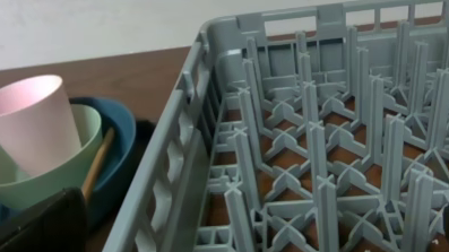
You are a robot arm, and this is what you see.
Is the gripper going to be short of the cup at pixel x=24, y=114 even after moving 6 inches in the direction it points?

yes

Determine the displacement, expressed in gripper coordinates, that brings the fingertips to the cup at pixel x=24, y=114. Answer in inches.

left: 8.1 inches; down: 3.2 inches; forward: 7.9 inches

